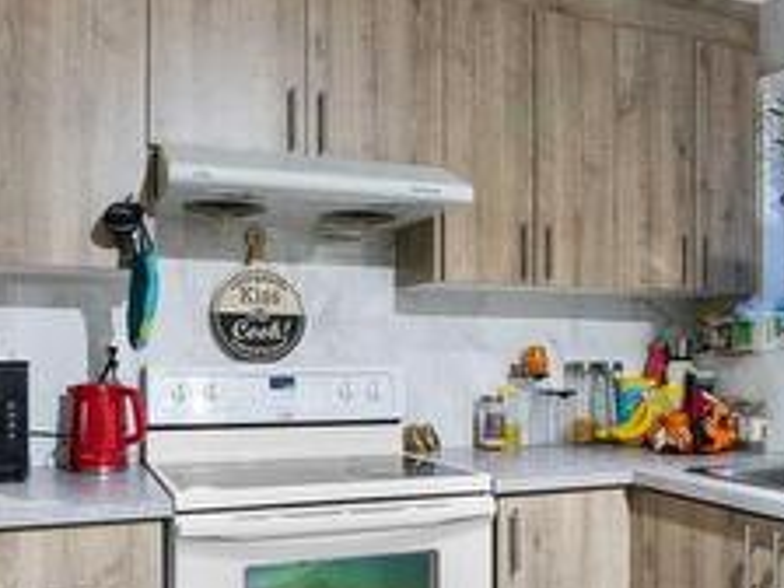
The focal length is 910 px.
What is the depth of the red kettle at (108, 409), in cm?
219.3
